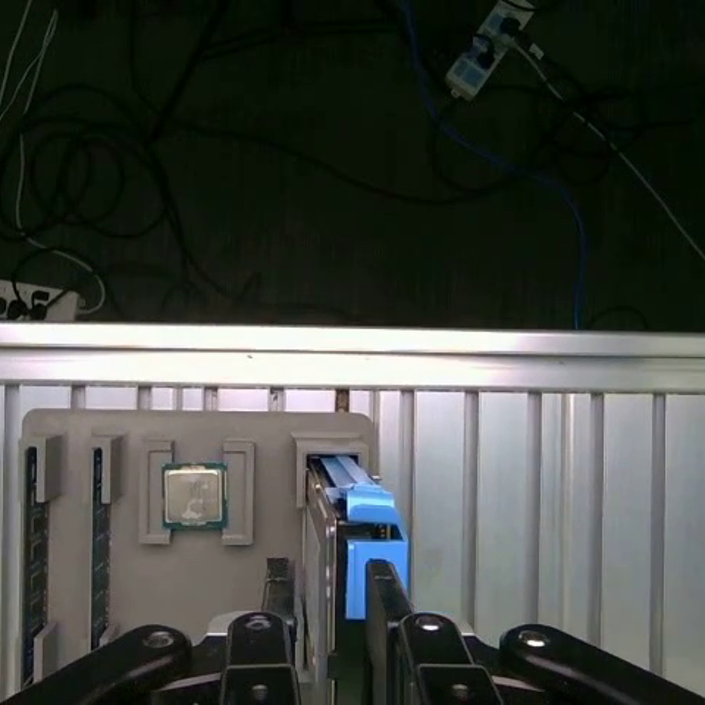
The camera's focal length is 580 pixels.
the processor chip est. width ... 35 mm
the processor chip depth (from camera) ... 331 mm
